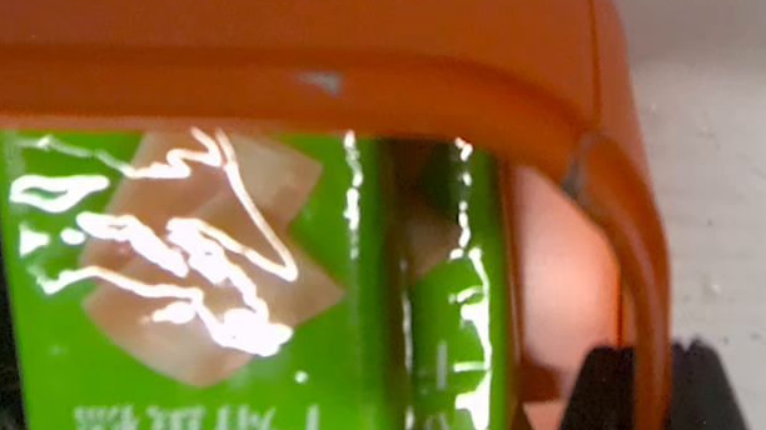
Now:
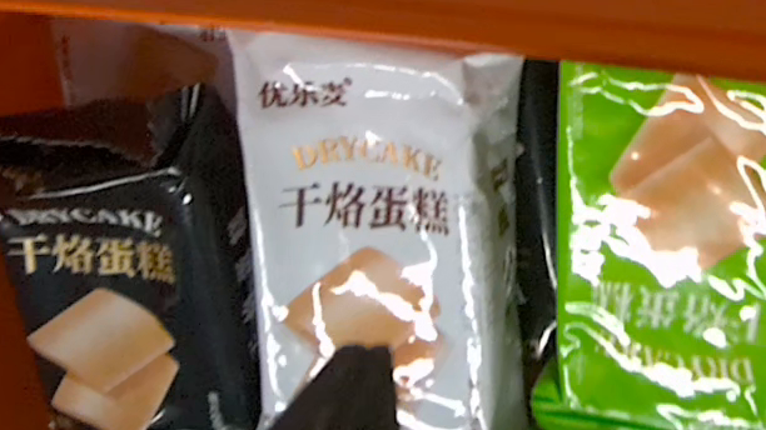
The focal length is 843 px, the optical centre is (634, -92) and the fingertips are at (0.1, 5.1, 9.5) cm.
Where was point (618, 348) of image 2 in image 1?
out of view
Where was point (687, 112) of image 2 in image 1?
[186, 161]
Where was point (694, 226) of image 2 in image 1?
[215, 314]
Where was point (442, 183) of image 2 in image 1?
out of view
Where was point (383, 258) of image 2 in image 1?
out of view
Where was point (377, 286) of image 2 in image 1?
out of view
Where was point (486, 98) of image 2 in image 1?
out of view
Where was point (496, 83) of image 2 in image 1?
out of view
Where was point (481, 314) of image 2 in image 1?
out of view
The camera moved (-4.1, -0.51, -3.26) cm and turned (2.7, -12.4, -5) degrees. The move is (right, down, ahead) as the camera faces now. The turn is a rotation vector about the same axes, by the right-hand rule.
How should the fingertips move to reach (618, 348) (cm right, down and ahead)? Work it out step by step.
Same point in image 1: out of view, so can't triangulate
Estimated depth ≈ 14.1 cm
Right of the camera ≈ -0.3 cm
Down from the camera ≈ 6.9 cm
Offset = (right, down, depth) − fingertips = (-0.3, 6.9, 14.1) − (0.1, 5.1, 9.5) = (-0.4, 1.8, 4.6) cm
Between the fingers? no
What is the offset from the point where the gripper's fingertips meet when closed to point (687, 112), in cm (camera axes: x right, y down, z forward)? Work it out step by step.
Same point in image 1: (186, 161)
Lens distortion: small
With the camera's turn undone = (186, 161) rotated by (-2.7, 12.4, 5) degrees = (375, 151)
Disparity in x = 375 − 687 = -312 px
Pixels from centre = 375 − 634 = -259 px
Depth = (focal length × move right − pixels from centre × move ahead) ÷ disparity = (843 × (-4.1) − (-259) × (-3.26)) ÷ (-312) = (-3456.3 − 844.34) ÷ (-312) = -4300.64 ÷ (-312) = 13.8 cm
Right of the camera ≈ 0.9 cm
Down from the camera ≈ 3.1 cm
Offset = (right, down, depth) − fingertips = (0.9, 3.1, 13.8) − (0.1, 5.1, 9.5) = (0.8, -2.0, 4.3) cm
Between the fingers? no
